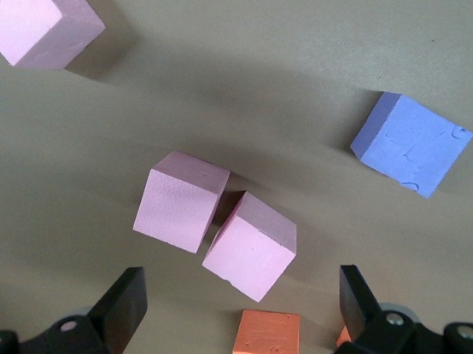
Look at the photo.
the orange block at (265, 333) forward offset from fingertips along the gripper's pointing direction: 5.9 inches
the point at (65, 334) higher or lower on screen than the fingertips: Lower
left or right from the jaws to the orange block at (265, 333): Right
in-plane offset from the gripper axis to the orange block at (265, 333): Right 0.5 inches; down 5.6 inches
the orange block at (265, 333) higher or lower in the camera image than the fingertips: Lower
